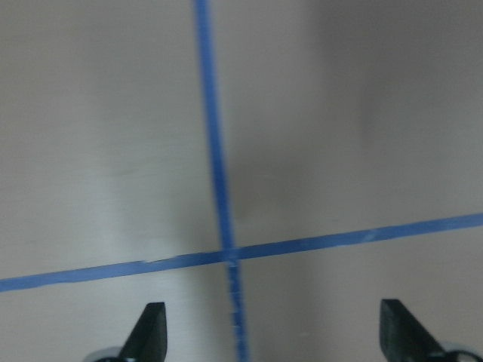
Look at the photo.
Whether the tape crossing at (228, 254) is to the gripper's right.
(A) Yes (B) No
B
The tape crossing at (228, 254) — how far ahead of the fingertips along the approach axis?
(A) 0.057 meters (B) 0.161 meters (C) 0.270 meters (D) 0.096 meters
D
